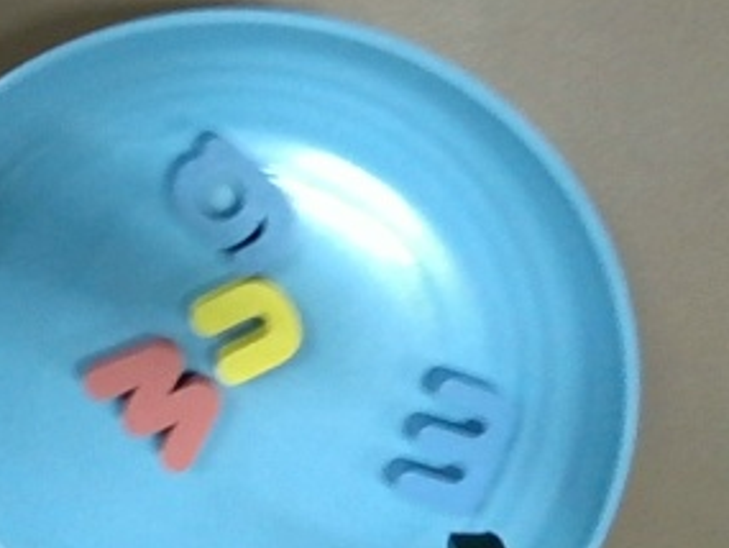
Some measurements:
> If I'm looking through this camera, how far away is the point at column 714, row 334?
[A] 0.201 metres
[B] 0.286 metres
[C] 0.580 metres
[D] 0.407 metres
B
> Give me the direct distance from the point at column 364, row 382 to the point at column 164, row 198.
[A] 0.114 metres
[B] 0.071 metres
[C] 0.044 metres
B
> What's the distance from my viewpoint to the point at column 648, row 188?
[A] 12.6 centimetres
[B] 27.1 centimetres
B
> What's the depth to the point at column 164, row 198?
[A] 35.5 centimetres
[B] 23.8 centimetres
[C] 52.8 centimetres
B
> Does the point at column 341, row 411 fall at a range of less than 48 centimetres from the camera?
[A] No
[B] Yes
B
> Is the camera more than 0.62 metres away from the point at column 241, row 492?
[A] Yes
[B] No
B
